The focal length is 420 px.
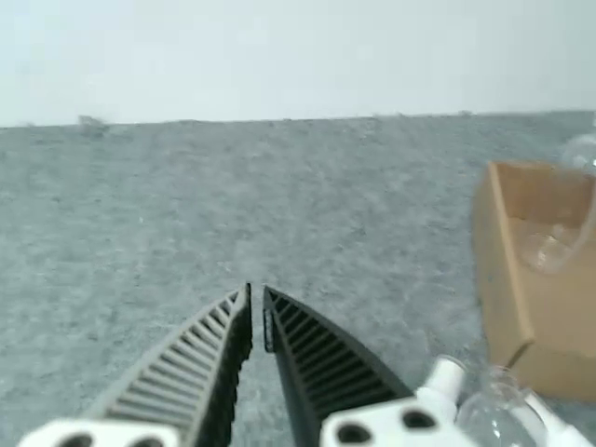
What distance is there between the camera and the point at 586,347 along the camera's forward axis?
0.937 feet

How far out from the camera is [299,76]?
0.537 m

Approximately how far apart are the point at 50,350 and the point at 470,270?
34.0cm

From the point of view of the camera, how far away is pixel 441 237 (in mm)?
387

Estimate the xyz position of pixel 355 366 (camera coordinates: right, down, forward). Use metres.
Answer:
(0.013, 0.030, 0.093)

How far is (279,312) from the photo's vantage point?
120 mm

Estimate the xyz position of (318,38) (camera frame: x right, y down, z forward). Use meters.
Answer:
(0.026, -0.227, 0.506)

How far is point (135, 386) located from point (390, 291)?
0.282 m

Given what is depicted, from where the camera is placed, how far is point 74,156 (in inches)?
19.69

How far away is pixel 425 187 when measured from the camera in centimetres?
43.8

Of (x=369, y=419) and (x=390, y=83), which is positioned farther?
(x=390, y=83)

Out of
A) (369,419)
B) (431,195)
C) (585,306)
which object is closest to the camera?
(369,419)

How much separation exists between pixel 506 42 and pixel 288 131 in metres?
0.281

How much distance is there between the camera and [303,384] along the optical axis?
0.090 metres

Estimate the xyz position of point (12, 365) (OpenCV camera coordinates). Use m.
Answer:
(-0.208, 0.101, 0.308)

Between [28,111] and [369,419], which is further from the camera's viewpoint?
[28,111]

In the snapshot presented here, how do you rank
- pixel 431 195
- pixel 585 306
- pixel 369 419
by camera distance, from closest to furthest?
pixel 369 419, pixel 585 306, pixel 431 195

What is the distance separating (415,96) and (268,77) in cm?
19.0

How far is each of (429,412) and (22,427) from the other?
303mm

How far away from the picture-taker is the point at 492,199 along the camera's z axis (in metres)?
0.346

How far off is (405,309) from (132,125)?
0.410m

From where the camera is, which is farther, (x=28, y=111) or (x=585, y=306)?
(x=28, y=111)

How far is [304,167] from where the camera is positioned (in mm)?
474
